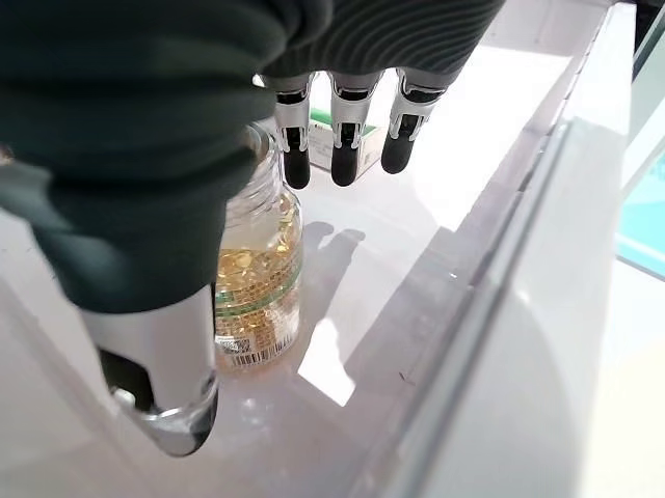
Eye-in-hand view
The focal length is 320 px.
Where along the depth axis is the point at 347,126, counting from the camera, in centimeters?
Around 14.2 cm.
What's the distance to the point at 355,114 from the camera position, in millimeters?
Around 136 mm.
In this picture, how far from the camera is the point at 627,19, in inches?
Around 8.0 in.
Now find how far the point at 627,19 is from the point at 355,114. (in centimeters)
Around 21.6 cm.
